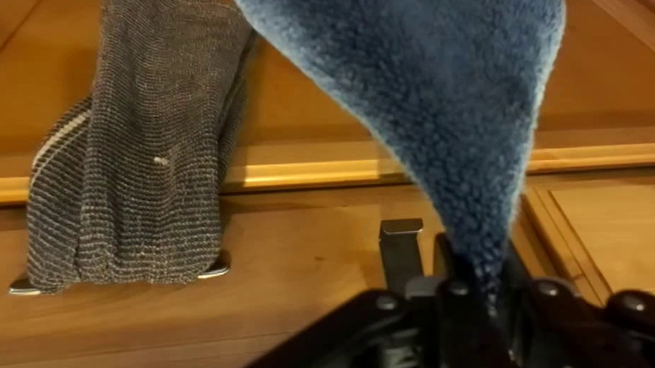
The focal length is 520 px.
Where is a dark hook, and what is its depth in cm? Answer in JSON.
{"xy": [402, 253], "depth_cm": 32.6}
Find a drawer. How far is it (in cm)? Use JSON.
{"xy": [301, 232], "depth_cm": 36.0}
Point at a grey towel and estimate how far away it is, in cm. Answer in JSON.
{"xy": [153, 146], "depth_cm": 34.6}
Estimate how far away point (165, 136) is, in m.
0.351
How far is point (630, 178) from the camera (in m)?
0.442
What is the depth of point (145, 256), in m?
0.301
